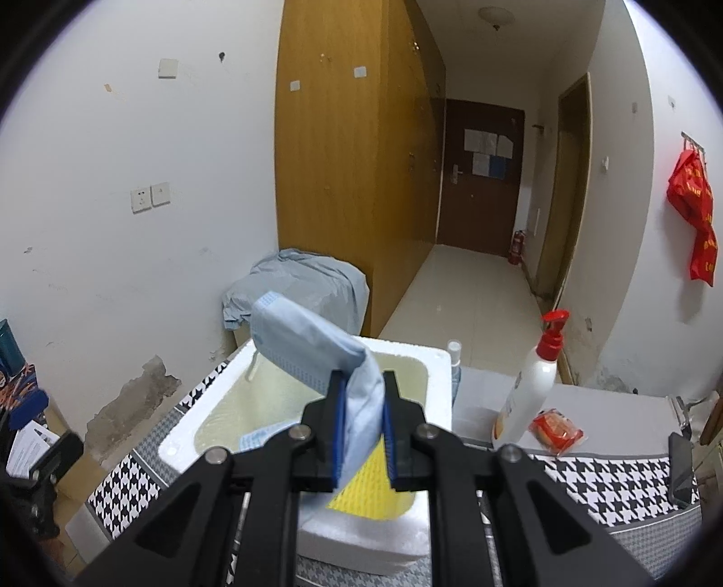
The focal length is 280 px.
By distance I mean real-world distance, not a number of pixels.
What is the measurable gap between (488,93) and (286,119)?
2.94 m

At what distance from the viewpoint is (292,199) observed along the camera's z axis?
138.6 cm

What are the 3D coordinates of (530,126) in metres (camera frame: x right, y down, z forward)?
(2.110, -2.267, 2.438)

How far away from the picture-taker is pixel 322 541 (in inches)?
4.11

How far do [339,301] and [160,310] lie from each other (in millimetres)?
783

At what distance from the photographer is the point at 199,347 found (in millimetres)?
1127

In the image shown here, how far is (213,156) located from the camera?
939 mm

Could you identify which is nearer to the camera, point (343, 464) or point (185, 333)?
point (343, 464)

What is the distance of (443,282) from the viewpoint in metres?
2.58

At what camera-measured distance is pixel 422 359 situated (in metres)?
0.23

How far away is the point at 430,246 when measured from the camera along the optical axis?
3.32 meters

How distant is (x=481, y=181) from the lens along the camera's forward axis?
3.07 m

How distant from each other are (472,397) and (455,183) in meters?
3.49

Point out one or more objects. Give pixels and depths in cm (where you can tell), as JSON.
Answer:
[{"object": "phone", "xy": [680, 468]}, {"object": "pump bottle", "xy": [531, 389], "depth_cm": 24.2}, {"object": "red packet", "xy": [557, 429], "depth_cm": 28.7}, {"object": "light blue face mask", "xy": [312, 348], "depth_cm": 12.3}, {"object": "small spray bottle", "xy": [455, 366]}, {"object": "open white foam box", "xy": [181, 440], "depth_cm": 13.7}]

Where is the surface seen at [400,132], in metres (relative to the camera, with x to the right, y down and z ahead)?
(0.221, -1.006, 1.360)

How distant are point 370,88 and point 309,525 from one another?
4.583 ft

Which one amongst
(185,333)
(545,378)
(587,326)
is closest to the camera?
(545,378)

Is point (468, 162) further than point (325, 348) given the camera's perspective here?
Yes
